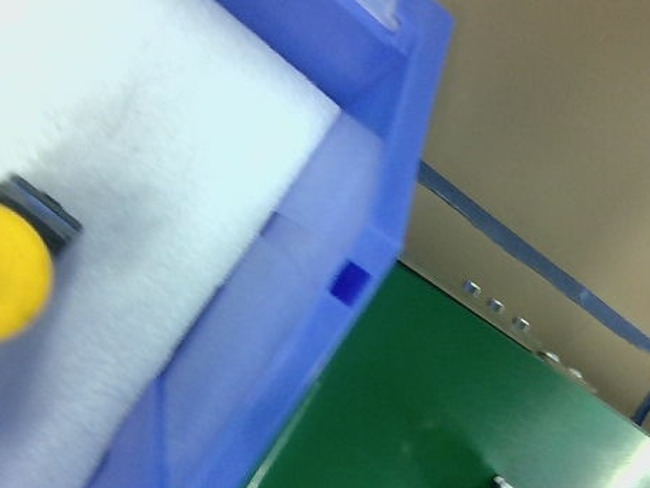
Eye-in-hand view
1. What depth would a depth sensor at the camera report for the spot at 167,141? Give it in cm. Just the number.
26.0
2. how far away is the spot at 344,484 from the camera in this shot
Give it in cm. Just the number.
25.4
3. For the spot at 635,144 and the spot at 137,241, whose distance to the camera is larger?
spot at 635,144
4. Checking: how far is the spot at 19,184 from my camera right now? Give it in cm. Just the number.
23.2
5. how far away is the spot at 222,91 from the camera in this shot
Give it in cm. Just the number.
26.3
